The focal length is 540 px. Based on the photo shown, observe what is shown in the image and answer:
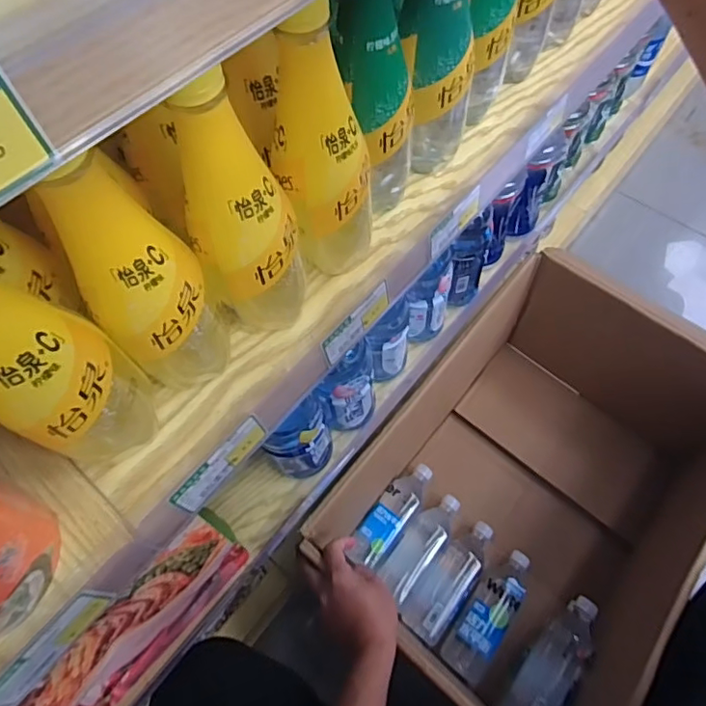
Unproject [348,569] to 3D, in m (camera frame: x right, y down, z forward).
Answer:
(-0.004, 0.250, 0.660)

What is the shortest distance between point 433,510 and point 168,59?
916 mm

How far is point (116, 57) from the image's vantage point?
0.139 metres

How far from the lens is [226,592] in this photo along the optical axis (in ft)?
1.958

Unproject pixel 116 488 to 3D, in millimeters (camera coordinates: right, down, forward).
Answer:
(-150, 84, 362)

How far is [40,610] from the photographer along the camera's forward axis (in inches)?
13.05

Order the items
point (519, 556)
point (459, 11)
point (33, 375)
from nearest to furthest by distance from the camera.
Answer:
1. point (33, 375)
2. point (459, 11)
3. point (519, 556)

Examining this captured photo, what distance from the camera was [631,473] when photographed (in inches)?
40.35

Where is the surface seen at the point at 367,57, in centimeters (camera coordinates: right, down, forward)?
(0.9, -18.2, 31.5)

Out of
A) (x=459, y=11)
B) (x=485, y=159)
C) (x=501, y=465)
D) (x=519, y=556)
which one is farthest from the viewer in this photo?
(x=501, y=465)

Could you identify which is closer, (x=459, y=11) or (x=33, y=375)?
(x=33, y=375)

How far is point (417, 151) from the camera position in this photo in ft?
1.377

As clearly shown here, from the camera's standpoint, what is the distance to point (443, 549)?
94.4cm

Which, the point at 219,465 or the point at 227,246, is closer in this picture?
the point at 227,246

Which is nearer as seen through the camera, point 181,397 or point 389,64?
point 389,64

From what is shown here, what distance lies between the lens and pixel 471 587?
903mm

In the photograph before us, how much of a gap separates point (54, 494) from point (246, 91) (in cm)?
28.3

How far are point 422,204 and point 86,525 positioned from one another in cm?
33.4

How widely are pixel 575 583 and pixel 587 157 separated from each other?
27.90 inches

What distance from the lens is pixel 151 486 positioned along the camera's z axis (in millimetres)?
363

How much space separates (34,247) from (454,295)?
0.489 m

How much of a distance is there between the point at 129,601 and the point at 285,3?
1.649ft

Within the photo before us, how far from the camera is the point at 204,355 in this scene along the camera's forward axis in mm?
368
